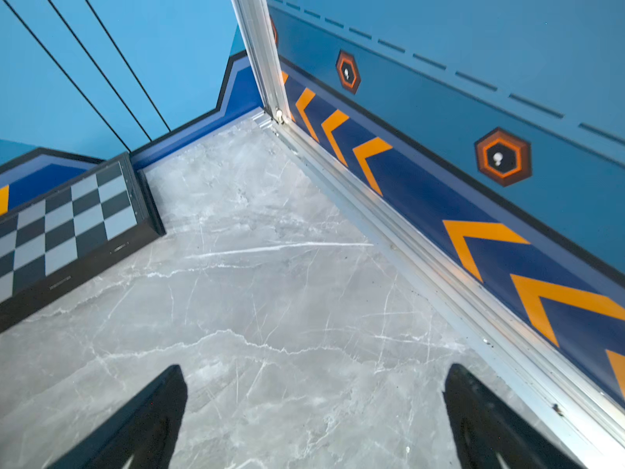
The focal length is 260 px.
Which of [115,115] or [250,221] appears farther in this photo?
[115,115]

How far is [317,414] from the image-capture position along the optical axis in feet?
0.747

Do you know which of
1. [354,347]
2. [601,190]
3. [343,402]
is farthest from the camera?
[354,347]

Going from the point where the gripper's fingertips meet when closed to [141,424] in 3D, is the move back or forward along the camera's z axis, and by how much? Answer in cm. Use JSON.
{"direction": "back", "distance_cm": 2.2}

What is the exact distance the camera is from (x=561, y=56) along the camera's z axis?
15.2 cm

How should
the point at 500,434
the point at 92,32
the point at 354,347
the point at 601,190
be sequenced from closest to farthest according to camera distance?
the point at 500,434 < the point at 601,190 < the point at 354,347 < the point at 92,32

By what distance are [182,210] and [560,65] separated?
409 millimetres

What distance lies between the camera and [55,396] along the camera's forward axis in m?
0.268

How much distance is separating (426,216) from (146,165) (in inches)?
18.83

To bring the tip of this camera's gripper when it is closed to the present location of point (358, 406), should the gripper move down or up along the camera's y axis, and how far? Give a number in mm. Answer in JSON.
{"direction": "down", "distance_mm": 87}

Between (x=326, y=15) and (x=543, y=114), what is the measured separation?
9.62 inches

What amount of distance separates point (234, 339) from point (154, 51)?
0.404m

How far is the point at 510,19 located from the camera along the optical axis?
16.3 cm

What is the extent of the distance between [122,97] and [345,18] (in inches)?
13.76

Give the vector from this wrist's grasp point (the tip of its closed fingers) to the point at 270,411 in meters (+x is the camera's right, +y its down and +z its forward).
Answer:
(-0.038, 0.096, 0.137)

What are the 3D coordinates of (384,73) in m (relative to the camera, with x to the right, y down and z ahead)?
(0.075, -0.156, 0.270)

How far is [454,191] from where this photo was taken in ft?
0.889

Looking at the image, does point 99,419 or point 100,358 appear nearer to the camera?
point 99,419

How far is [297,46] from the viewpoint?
0.380 meters

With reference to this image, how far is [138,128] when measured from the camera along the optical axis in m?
0.438

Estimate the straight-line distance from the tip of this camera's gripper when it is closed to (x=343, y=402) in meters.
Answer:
0.161

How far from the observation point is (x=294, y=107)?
1.638ft

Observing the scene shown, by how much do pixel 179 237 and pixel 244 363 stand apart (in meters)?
0.187

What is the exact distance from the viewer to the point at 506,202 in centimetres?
22.7

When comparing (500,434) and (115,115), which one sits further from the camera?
(115,115)

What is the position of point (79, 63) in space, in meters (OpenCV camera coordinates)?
(-0.314, -0.216, 0.352)

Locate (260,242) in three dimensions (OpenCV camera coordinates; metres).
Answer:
(-0.065, 0.009, 0.331)
